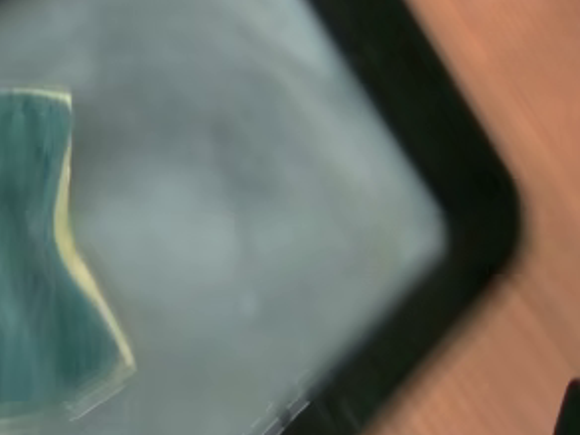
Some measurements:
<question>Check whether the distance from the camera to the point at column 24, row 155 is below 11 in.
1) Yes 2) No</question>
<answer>1)</answer>
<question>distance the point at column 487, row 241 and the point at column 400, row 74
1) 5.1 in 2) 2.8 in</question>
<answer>2)</answer>
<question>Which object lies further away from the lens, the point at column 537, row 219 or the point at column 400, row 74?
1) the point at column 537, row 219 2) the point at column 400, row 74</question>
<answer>1)</answer>
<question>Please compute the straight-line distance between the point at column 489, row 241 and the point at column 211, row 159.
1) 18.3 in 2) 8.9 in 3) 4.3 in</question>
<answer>3)</answer>
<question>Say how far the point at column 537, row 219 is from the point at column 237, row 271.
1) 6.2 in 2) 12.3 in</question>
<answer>1)</answer>
